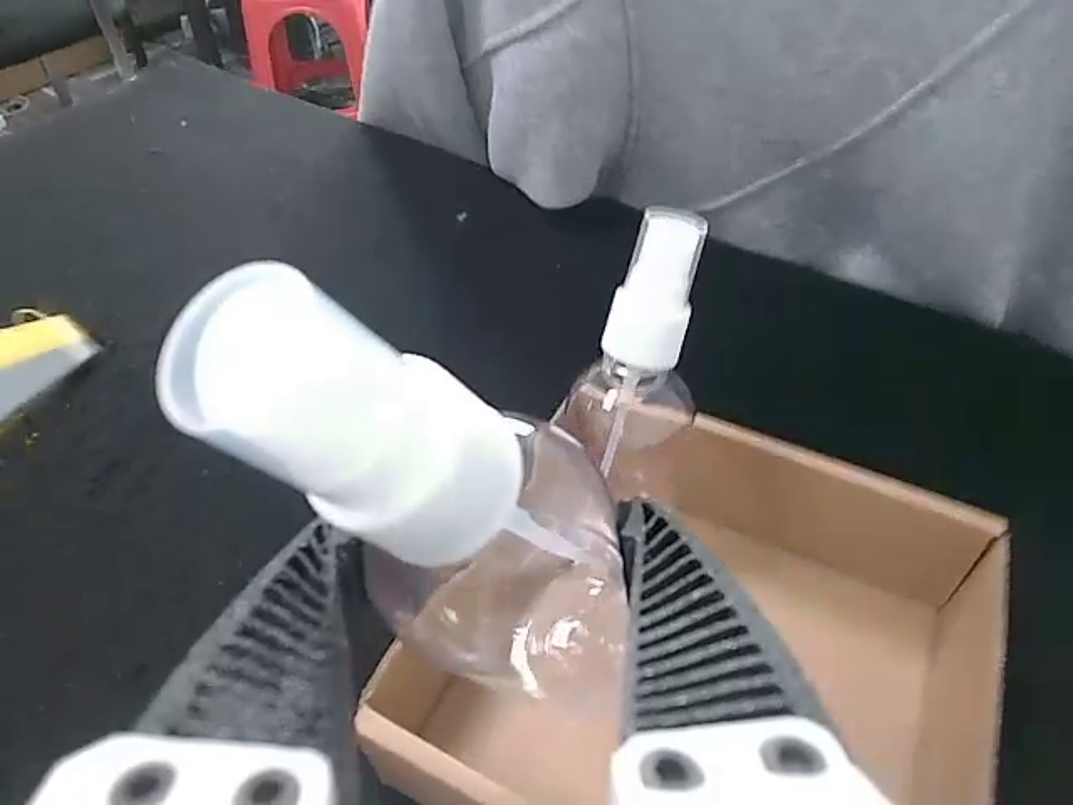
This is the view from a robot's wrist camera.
Operator: If the bottle at [482, 512] stays put and the white cap at [646, 326] is nudged sideways toward it, is the white cap at [646, 326] nudged left or right?
Robot: Left
Operator: Which image direction, right or left, takes a centred tool away from the cardboard box at [877, 574]?
Robot: Left
Operator: The white cap at [646, 326] is not as close as the bottle at [482, 512] to which side edge of the photo, left or right?
Robot: Left
Operator: To stretch a string straight from the camera to one object, which needs the shorter string, the white cap at [646, 326] or the bottle at [482, 512]?
Robot: The bottle
Operator: Considering only the bottle at [482, 512] and the white cap at [646, 326], is the white cap at [646, 326] in the foreground or the background?
Robot: The background
Operator: Does the right half of the photo contain more or less of the grey cloth at [881, 143] than the left half?
Robot: More
